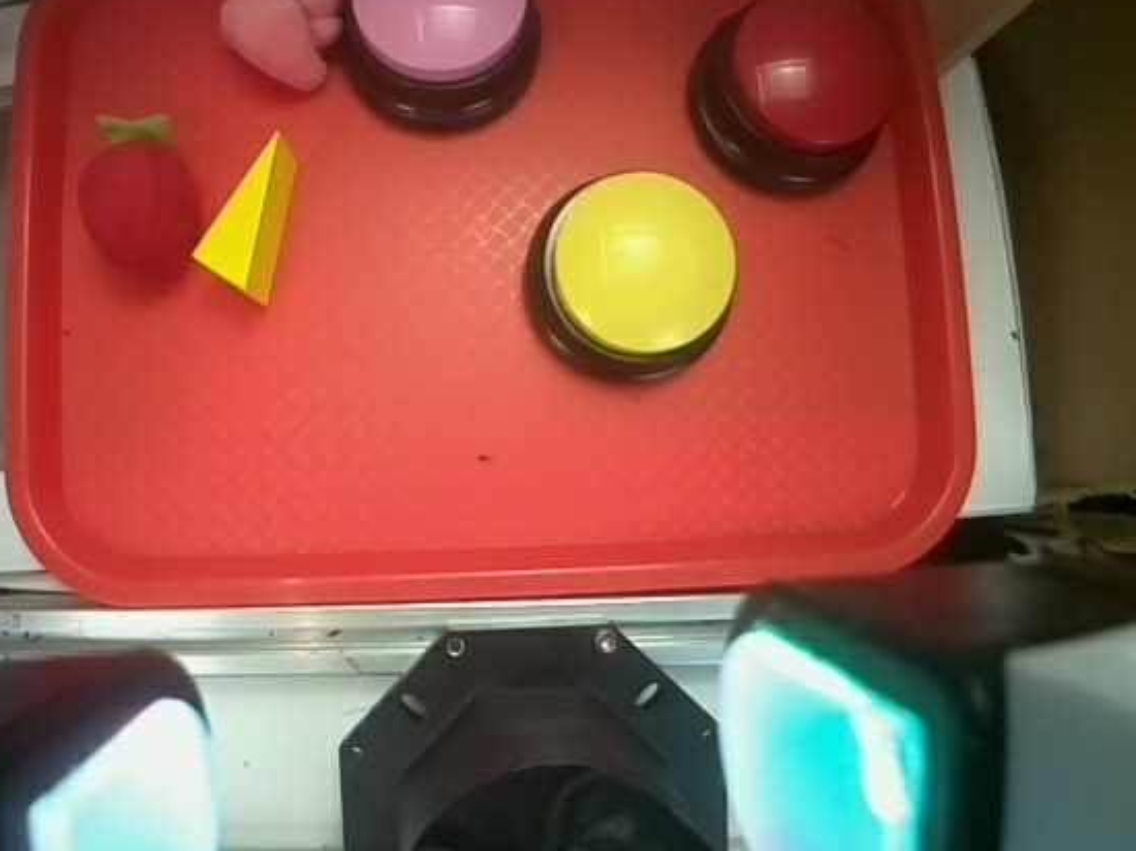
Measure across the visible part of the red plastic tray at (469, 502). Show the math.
Real size ≈ 41.0 cm
Edges: (9, 274), (959, 274)
Size in pixels = 959 − 9 = 950 px
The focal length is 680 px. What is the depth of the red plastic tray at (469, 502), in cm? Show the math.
Distance from the camera = focal length × real size / size in pixels = 680 × 41.0 / 950 = 29.3 cm
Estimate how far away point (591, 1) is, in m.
0.298
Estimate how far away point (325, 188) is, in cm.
29.3
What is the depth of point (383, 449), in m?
0.291
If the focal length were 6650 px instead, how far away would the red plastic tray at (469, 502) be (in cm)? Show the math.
Distance from the camera = focal length × real size / size in pixels = 6650 × 41.0 / 950 = 287.0 cm
